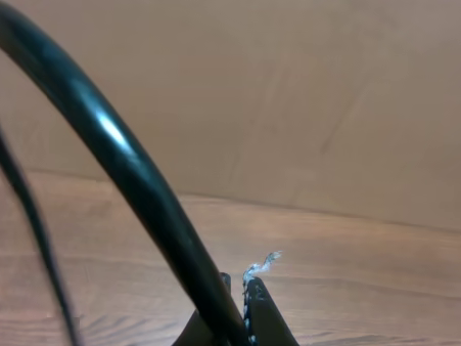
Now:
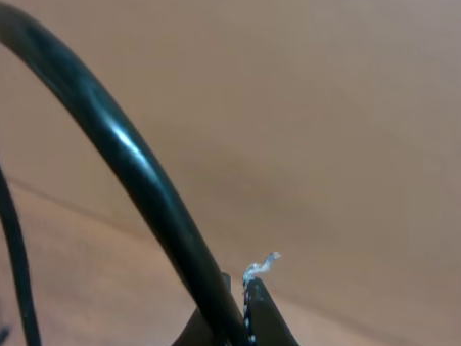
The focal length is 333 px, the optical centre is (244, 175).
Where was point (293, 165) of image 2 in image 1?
[135, 55]
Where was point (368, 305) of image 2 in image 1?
[243, 170]
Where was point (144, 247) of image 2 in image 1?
[41, 172]
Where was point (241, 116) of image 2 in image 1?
[72, 16]
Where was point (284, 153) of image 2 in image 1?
[123, 45]
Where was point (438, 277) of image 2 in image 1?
[282, 130]
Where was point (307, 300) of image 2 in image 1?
[196, 180]
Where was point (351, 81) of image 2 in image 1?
out of view
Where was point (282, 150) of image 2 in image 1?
[120, 43]
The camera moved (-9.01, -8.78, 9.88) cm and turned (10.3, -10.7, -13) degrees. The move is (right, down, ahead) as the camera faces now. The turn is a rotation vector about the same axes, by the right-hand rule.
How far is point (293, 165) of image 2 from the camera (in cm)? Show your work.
Same point in image 1: (135, 55)
Lens distortion: small
Without the rotation = (135, 55) rotated by (-10.3, 10.7, 13) degrees = (224, 109)
Disparity in x = 224 - 293 = -69 px
Pixels from centre = 224 - 244 = -20 px
Depth = (focal length * move right - pixels from centre * move ahead) / disparity = (333 * (-9.01) - (-20) * 9.88) / (-69) = (-3000.33 - (-197.6)) / (-69) = -2802.73 / (-69) = 40.6 cm
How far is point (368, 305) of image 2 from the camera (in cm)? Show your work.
Same point in image 1: (243, 170)
Lens distortion: small
Without the rotation = (243, 170) rotated by (-10.3, 10.7, 13) degrees = (300, 238)
Disparity in x = 300 - 368 = -68 px
Pixels from centre = 300 - 244 = 56 px
Depth = (focal length * move right - pixels from centre * move ahead) / disparity = (333 * (-9.01) - 56 * 9.88) / (-68) = (-3000.33 - 553.28) / (-68) = -3553.61 / (-68) = 52.3 cm
